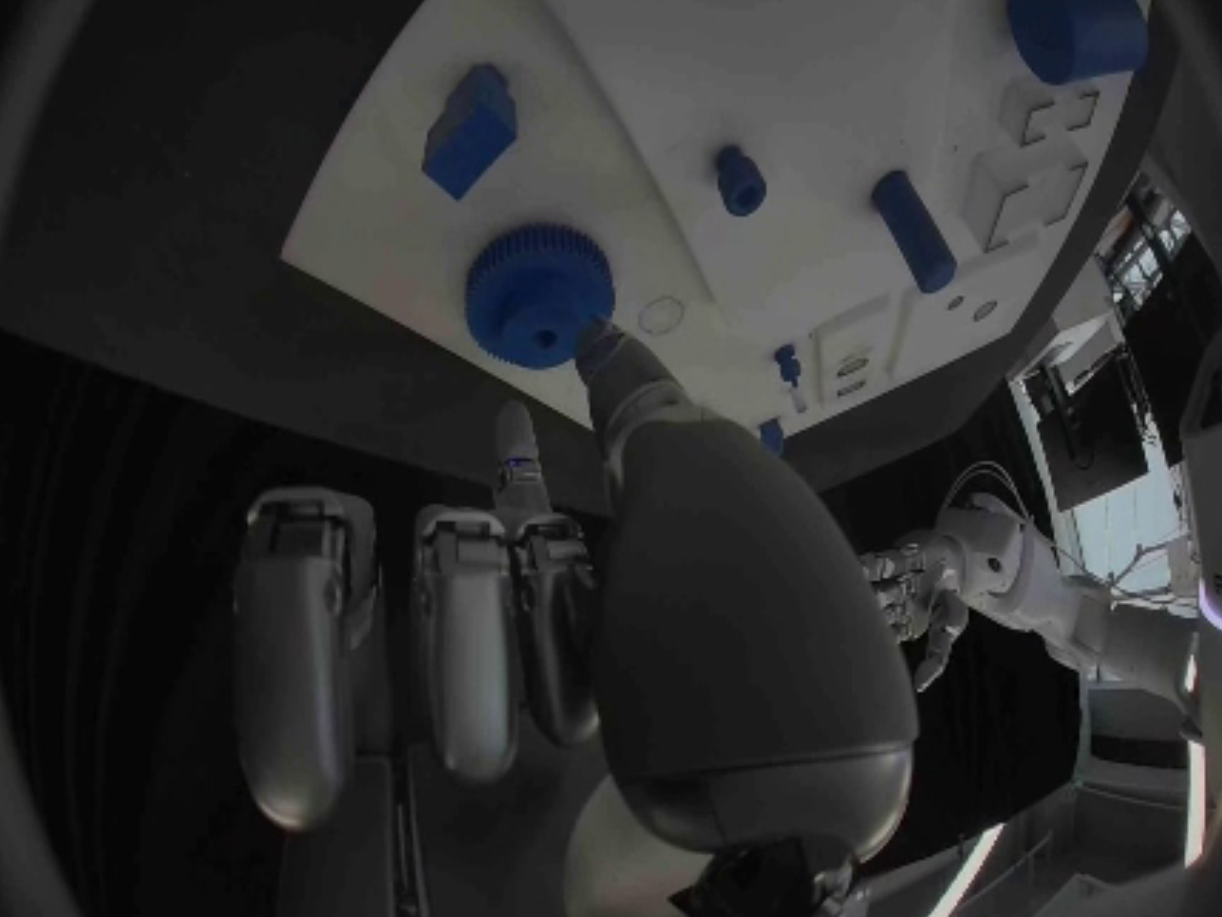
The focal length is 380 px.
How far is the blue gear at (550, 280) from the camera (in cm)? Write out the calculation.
Real size: about 5.4 cm
Edges: (484, 347), (590, 240)
Apparent size = sqrt((590 - 484)^2 + (347 - 240)^2) = 151 px
Depth = focal length * real size / apparent size = 380 * 5.4 / 151 = 13.6 cm
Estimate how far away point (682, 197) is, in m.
0.11
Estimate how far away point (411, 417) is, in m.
0.21
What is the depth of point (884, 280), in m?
0.17
